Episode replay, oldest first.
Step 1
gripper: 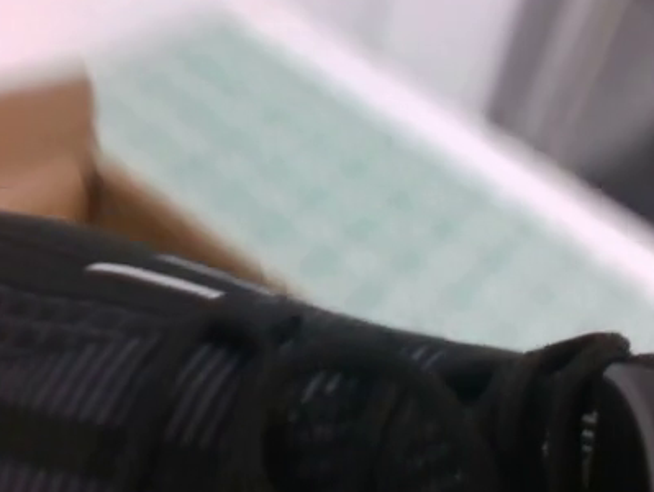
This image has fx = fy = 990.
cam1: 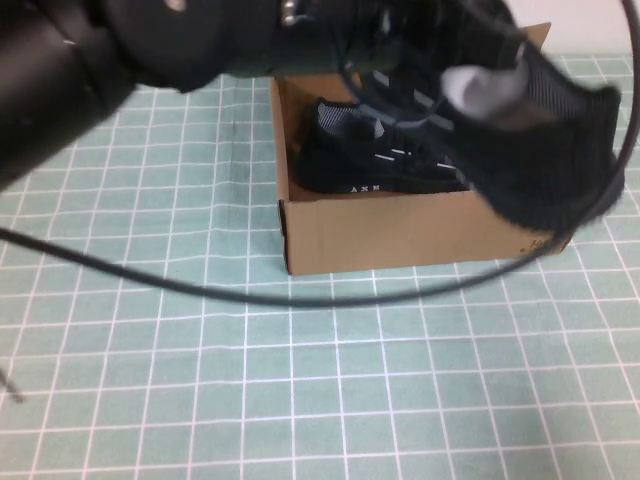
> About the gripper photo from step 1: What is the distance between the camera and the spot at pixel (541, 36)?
about 127.2cm
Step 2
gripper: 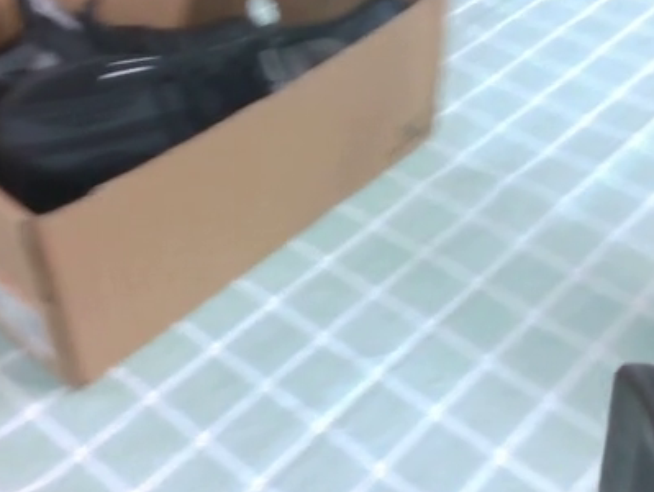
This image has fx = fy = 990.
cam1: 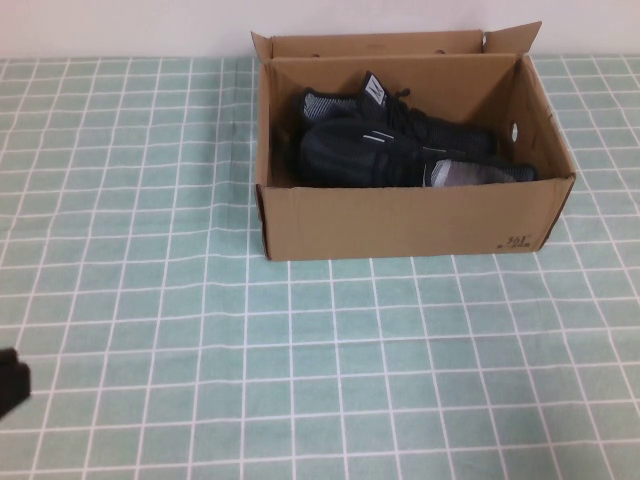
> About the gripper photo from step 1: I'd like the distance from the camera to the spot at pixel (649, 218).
about 129.5cm
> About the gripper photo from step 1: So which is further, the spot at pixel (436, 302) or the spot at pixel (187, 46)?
the spot at pixel (187, 46)
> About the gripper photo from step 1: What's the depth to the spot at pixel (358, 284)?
about 60.2cm
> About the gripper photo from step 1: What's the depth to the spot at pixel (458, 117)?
about 73.8cm
